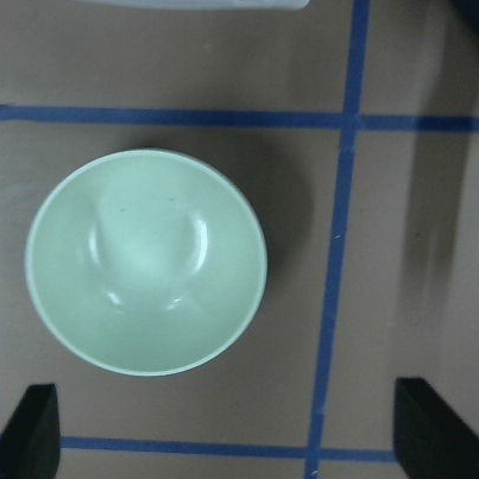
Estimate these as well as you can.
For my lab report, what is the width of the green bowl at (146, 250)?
Roughly 136 mm.
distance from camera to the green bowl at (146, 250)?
It's roughly 356 mm from the lens.
